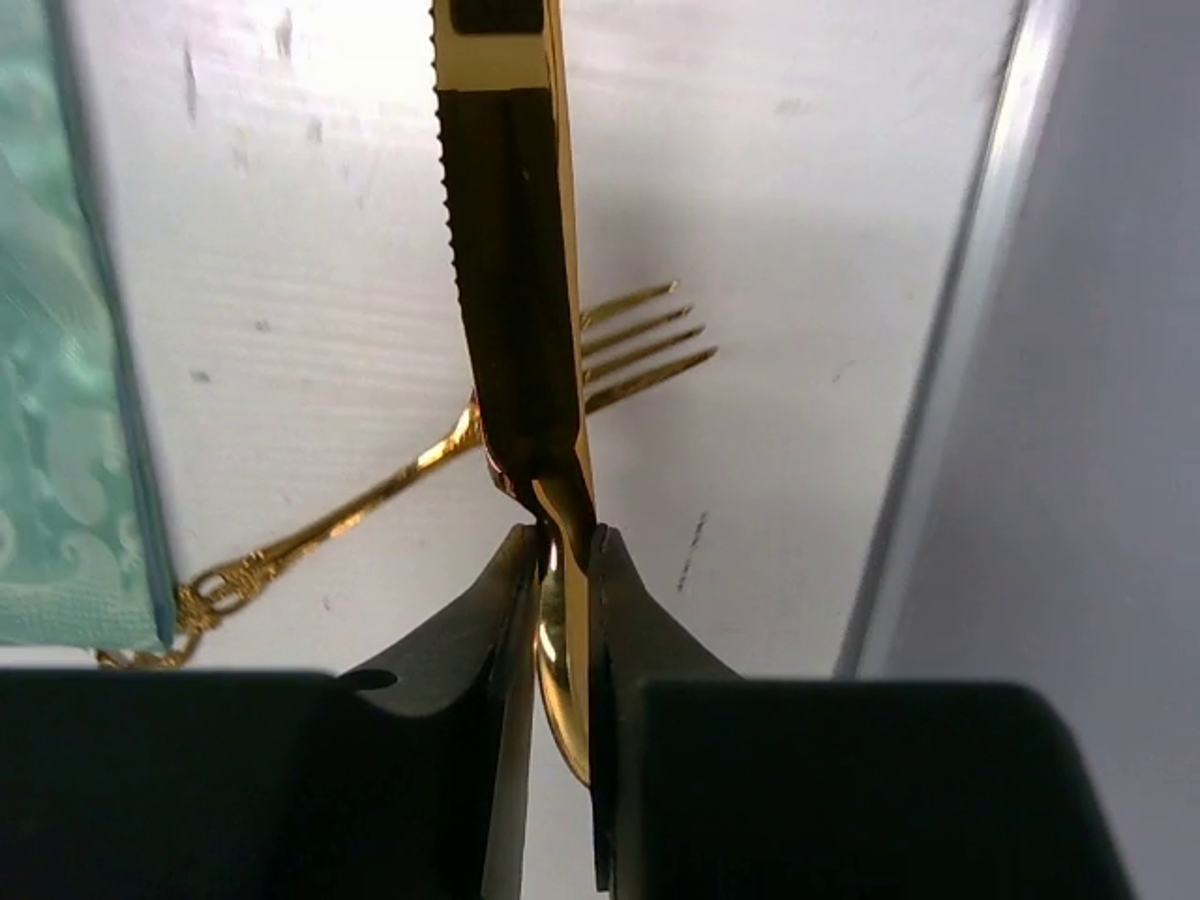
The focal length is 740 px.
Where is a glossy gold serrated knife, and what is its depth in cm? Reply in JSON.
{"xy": [497, 47], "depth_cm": 9.3}
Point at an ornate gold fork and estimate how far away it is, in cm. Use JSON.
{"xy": [231, 585], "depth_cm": 21.2}
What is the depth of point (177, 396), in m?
0.191
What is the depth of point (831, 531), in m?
0.219
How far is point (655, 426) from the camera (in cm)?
20.3
